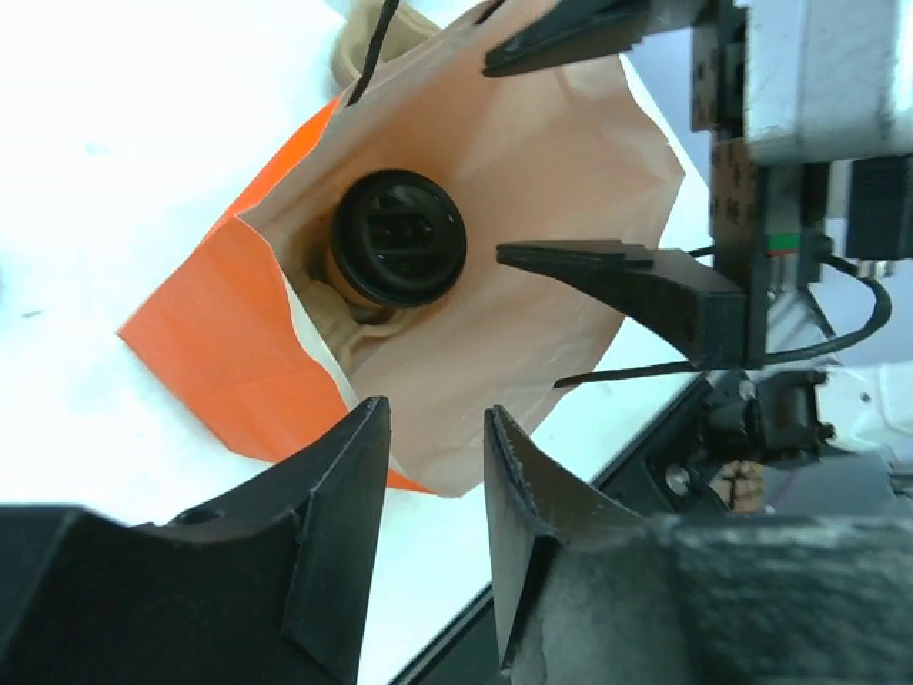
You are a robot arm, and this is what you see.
How much further along its pointing direction must the tool tip go to reach the level of the bag seen at <549, 153>, in metres?
Answer: 0.197 m
distance from fingertips to the black lid seen at <397, 241>, in metres?
Answer: 0.215 m
What's the left-right separation from the fingertips to the bag seen at <549, 153>, in metres?
Answer: Right by 0.055 m
